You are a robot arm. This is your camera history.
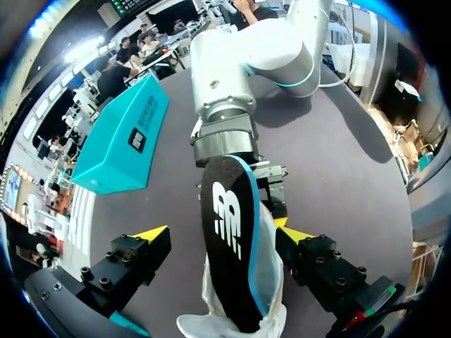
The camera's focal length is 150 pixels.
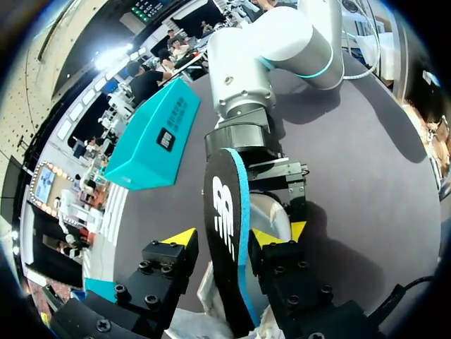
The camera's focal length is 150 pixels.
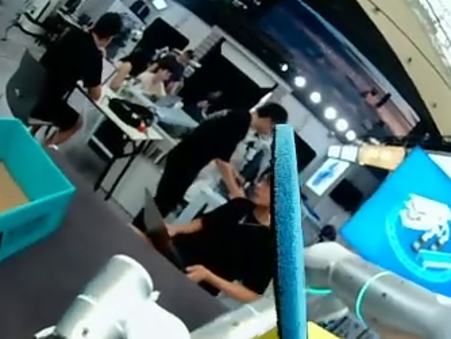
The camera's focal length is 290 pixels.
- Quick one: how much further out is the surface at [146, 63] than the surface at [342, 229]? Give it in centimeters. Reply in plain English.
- Approximately 223.5 centimetres.
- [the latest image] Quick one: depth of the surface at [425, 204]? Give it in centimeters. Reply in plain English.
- 117.7 centimetres, roughly.
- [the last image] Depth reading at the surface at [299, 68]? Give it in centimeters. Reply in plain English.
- The depth is 528.1 centimetres.
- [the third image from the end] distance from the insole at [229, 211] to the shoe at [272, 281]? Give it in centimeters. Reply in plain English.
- Somewhere around 9.1 centimetres.
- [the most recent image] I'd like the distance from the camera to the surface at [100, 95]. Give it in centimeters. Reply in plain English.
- That's 190.6 centimetres.
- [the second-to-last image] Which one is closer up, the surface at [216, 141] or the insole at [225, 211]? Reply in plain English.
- That's the insole at [225, 211].
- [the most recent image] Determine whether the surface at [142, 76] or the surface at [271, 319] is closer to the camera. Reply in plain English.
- The surface at [271, 319], by the look of it.
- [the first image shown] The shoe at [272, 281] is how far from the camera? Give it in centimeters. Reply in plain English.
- I'd say 11.3 centimetres.
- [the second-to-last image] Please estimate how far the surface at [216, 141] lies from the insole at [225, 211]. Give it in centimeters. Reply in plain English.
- 7.3 centimetres
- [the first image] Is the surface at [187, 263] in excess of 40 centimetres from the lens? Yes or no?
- No.
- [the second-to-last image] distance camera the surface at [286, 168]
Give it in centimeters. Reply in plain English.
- 16.3 centimetres from the camera.
